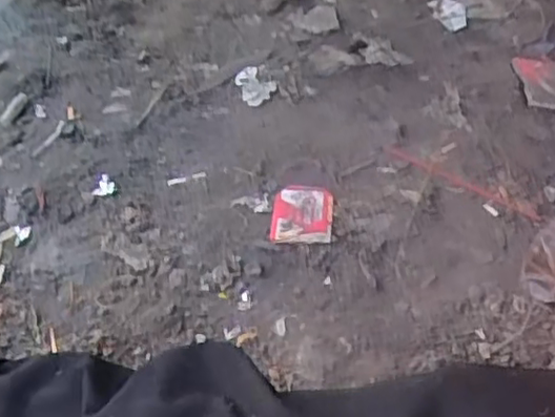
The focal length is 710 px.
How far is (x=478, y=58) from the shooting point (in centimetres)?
115.6

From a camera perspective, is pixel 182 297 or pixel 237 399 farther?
pixel 182 297

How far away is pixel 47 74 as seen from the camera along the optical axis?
130.6 cm

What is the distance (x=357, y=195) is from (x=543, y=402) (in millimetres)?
572

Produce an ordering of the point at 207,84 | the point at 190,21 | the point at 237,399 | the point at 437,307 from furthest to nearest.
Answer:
1. the point at 190,21
2. the point at 207,84
3. the point at 437,307
4. the point at 237,399

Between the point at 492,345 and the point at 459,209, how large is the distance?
20.9cm

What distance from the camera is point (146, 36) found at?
1.411m

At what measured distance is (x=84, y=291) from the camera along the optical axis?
2.761ft

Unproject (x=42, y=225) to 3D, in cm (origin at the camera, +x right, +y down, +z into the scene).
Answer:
(-31.2, 2.2, 95.0)

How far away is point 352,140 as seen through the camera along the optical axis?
1.022 metres

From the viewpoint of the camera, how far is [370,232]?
2.927 feet

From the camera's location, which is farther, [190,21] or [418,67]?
[190,21]

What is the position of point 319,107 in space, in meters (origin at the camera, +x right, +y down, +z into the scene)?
(0.065, -0.158, 1.107)

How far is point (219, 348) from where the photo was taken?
1.631 feet

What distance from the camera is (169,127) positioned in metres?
1.102

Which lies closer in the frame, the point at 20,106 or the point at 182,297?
the point at 182,297

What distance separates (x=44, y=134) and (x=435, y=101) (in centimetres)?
61.1

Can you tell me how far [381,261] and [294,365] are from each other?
0.190 m

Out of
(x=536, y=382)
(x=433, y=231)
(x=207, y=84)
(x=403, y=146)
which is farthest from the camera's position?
(x=207, y=84)

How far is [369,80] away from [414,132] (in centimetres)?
15.0

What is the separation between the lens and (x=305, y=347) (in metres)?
0.762

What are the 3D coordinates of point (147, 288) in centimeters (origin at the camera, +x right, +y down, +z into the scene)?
(-15.3, 9.5, 84.2)

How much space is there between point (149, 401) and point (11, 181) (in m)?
0.641
